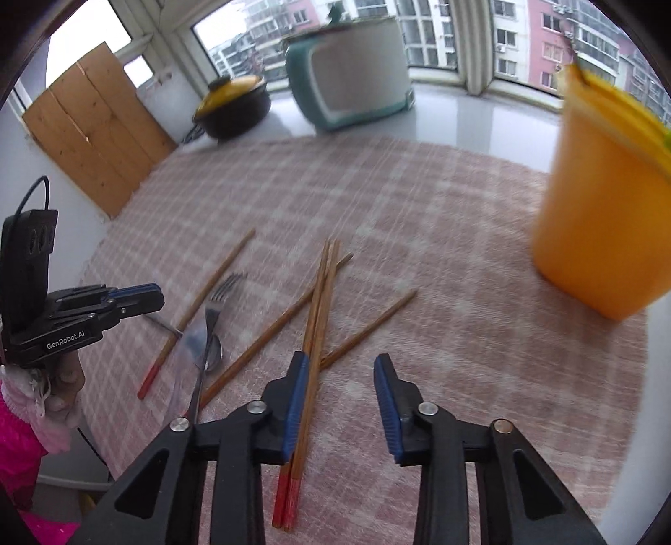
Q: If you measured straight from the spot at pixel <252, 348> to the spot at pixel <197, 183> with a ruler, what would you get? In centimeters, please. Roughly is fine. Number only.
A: 32
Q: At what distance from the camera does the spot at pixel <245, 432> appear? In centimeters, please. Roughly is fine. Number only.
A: 6
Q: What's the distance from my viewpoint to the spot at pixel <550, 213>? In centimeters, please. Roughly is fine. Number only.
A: 12
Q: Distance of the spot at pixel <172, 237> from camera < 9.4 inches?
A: no
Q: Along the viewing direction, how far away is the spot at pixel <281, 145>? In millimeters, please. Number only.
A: 322
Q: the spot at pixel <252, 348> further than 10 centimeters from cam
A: yes
